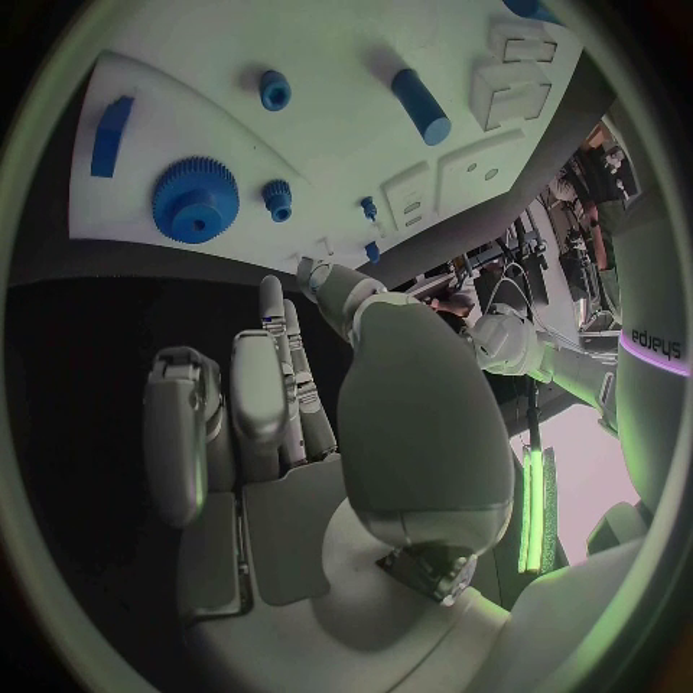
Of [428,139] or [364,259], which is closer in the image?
[428,139]

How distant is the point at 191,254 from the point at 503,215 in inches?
24.45

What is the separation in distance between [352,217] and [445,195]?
0.422ft

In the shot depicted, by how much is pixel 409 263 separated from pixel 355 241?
25.3cm

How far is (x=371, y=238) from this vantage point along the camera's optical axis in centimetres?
28.7

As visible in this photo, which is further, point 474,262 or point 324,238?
point 474,262

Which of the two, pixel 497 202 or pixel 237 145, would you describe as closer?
pixel 237 145

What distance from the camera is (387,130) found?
11.4 cm

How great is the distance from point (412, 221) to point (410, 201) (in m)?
0.052

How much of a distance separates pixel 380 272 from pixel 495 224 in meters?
0.352

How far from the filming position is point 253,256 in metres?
0.210

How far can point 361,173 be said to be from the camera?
0.508ft

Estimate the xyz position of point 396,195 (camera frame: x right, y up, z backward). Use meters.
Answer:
(0.062, 0.134, -0.188)

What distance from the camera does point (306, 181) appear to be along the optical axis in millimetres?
140

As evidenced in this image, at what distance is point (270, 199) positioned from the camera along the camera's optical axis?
131mm

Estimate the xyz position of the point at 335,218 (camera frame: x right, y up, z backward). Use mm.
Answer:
(-6, 118, -208)

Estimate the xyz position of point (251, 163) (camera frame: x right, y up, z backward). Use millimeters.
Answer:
(-63, 102, -106)

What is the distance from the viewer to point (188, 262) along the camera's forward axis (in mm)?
163

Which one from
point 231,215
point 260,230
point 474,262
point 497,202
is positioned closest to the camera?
point 231,215

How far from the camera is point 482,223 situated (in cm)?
36.0

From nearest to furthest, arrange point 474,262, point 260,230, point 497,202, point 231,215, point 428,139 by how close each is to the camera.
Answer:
1. point 428,139
2. point 231,215
3. point 260,230
4. point 497,202
5. point 474,262

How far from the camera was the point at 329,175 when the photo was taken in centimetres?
14.4
